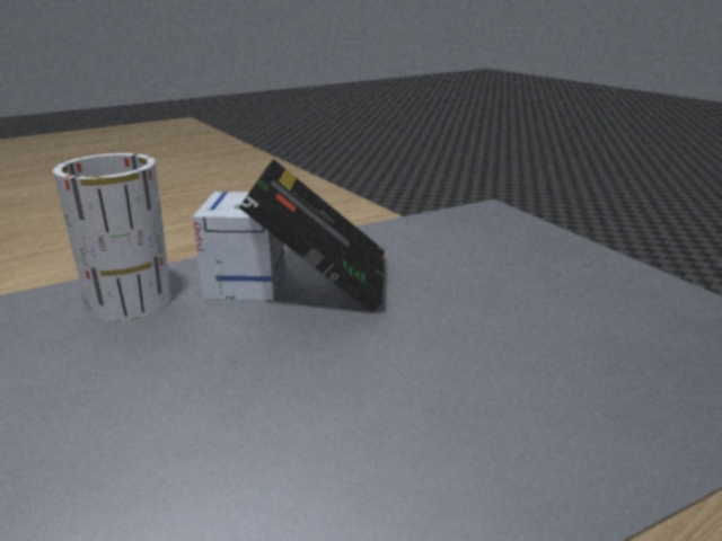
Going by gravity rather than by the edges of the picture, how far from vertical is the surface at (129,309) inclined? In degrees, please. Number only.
2
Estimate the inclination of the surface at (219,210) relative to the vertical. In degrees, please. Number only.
90
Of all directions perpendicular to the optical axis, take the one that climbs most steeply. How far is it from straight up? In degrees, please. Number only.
25
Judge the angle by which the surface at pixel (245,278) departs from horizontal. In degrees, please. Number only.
90
